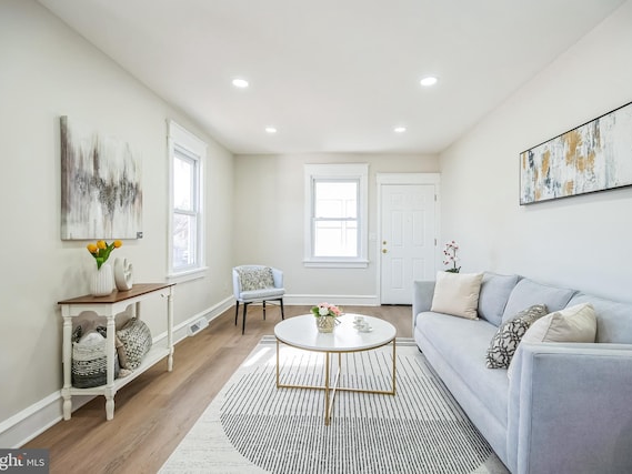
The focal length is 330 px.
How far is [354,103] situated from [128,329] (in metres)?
2.83

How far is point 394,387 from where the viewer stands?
2.36m

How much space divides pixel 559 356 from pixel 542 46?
2148mm

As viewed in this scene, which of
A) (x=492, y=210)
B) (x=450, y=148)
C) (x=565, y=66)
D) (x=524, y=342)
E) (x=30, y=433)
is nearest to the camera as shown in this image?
(x=524, y=342)

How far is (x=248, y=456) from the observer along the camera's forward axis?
67.9 inches

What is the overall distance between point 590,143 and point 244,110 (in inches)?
119

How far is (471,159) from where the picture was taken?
4.05 metres

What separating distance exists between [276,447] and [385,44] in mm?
2646

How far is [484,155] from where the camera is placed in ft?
12.0

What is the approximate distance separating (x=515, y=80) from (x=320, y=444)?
315 centimetres

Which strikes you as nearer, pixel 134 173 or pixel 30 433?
pixel 30 433

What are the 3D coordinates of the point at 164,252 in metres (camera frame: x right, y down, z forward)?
(-1.53, 0.16, 3.36)

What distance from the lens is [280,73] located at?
2.71 metres

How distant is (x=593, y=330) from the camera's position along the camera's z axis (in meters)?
1.57

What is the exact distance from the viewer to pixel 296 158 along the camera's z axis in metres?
5.39

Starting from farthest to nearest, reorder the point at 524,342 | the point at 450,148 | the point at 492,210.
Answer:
the point at 450,148
the point at 492,210
the point at 524,342

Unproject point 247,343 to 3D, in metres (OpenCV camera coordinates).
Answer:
(-0.74, 1.15, 3.54)

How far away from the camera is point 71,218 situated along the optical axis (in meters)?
2.17

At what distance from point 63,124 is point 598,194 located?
11.2 feet

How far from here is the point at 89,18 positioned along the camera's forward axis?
6.89ft

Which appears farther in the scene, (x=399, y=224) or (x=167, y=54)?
(x=399, y=224)

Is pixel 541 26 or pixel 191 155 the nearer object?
pixel 541 26

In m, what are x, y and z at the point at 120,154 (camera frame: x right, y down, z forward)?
(-1.56, -0.66, 2.66)
